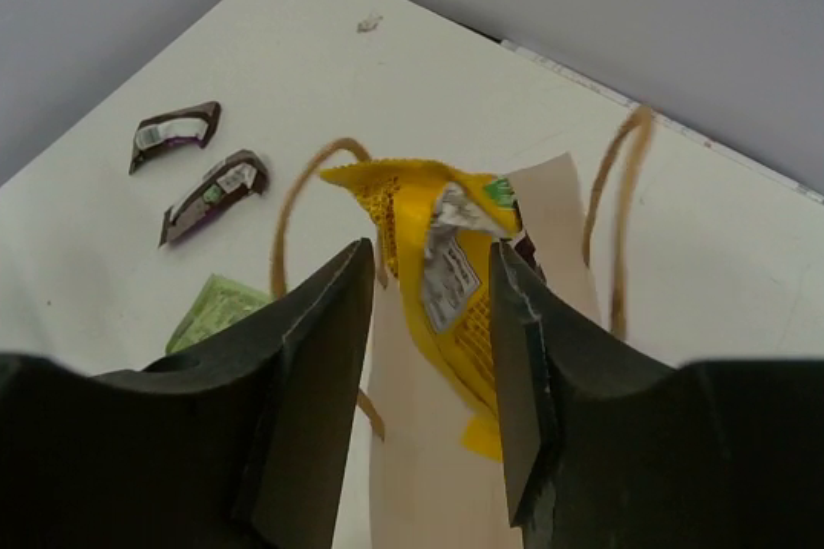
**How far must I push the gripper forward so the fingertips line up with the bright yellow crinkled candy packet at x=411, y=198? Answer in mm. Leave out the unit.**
25

